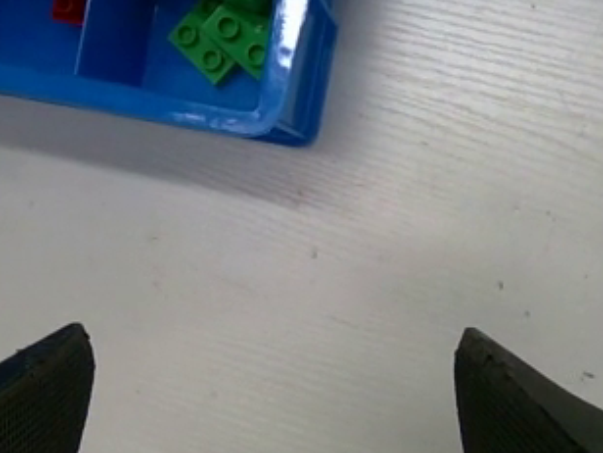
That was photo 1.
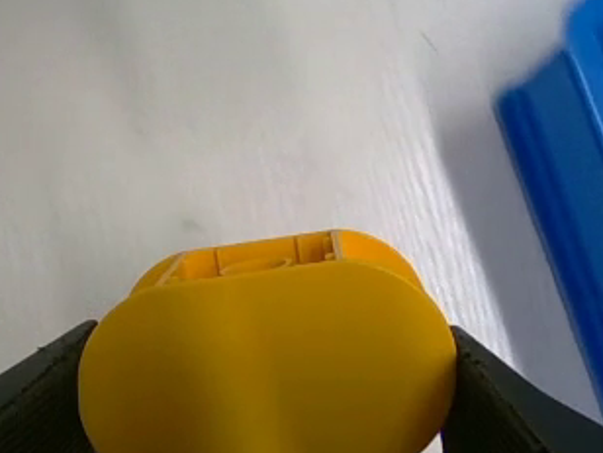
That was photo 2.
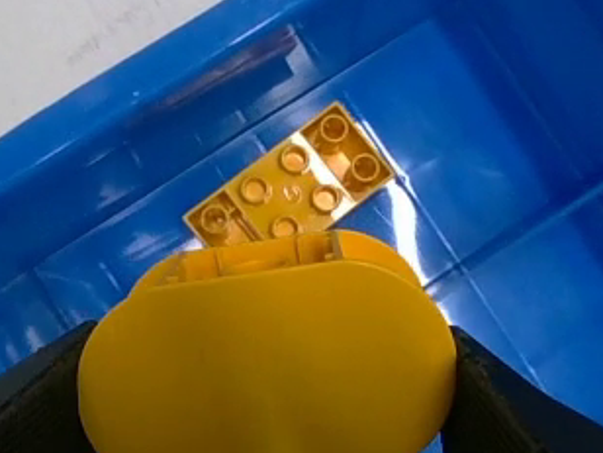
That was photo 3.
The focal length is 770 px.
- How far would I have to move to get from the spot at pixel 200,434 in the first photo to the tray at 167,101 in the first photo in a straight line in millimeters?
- 165 mm
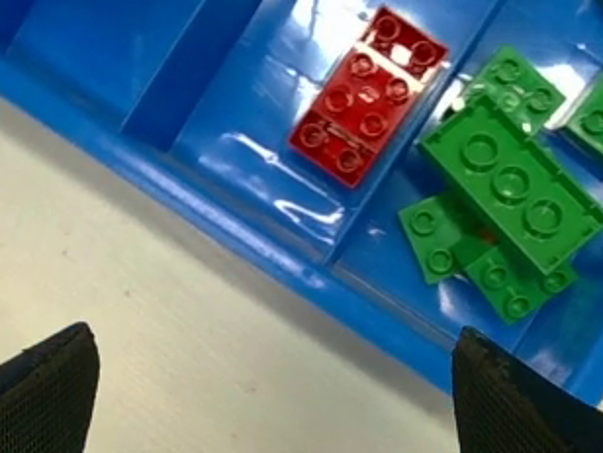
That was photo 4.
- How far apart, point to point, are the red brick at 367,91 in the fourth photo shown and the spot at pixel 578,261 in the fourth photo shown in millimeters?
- 100 mm
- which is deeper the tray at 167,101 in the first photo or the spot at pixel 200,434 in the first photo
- the spot at pixel 200,434 in the first photo
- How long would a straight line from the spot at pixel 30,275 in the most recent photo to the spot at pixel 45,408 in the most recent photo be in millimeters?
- 219 mm
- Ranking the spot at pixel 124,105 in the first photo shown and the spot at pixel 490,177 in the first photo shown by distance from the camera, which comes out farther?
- the spot at pixel 490,177 in the first photo shown
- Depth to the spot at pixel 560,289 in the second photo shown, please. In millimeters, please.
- 292 mm
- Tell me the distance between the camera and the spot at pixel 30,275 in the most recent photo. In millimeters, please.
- 328 mm
